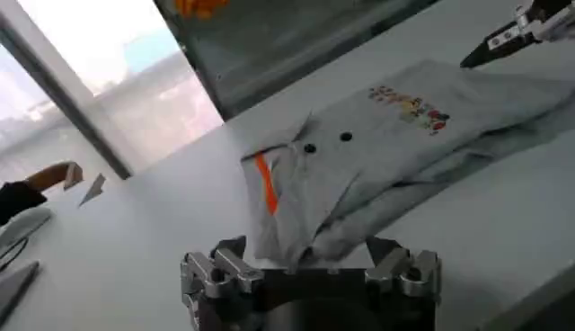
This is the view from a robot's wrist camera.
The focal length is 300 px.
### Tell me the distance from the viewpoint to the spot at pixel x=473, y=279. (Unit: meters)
0.175 m

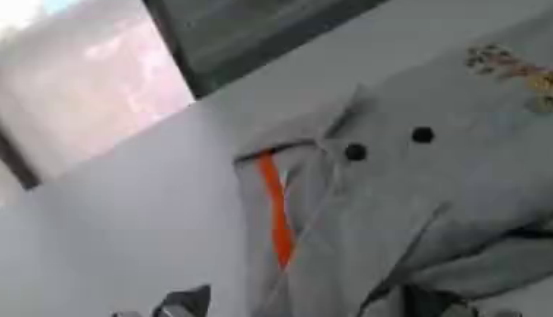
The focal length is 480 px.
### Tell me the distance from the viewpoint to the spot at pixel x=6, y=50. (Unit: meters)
1.592 m

